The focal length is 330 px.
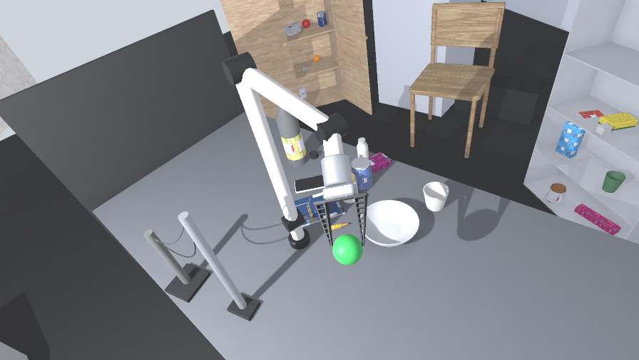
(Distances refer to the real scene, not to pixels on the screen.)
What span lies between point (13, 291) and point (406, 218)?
248.9 centimetres

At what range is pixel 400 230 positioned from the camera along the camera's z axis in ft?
3.70

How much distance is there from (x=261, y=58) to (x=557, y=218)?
7.766 feet

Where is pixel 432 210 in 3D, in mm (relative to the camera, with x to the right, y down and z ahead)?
(395, 106, 1166)

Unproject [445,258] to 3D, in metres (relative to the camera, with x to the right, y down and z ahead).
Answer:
(0.386, 0.240, 1.026)

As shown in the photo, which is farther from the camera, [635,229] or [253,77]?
[635,229]

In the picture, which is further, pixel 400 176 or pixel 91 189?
pixel 91 189

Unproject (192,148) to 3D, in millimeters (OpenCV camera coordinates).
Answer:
(-669, -164, 1765)

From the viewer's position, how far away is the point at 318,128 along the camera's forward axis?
2.511 ft

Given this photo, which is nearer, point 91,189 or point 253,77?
point 253,77

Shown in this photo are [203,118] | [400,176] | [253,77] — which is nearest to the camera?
[253,77]

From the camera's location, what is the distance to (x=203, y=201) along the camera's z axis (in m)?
1.43

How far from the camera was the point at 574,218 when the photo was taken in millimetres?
1764

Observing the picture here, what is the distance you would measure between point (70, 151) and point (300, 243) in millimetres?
1051

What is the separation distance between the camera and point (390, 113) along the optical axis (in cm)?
284.0

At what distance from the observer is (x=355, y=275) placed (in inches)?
40.83

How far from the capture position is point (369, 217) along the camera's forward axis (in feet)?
3.83

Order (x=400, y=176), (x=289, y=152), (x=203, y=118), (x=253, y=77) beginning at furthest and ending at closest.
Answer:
1. (x=203, y=118)
2. (x=289, y=152)
3. (x=400, y=176)
4. (x=253, y=77)

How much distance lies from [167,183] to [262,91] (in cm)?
103.3

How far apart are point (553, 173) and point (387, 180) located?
131.2cm

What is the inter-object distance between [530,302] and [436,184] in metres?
0.45

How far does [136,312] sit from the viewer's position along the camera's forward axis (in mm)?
1823

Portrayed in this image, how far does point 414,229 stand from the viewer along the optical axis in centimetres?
108.6
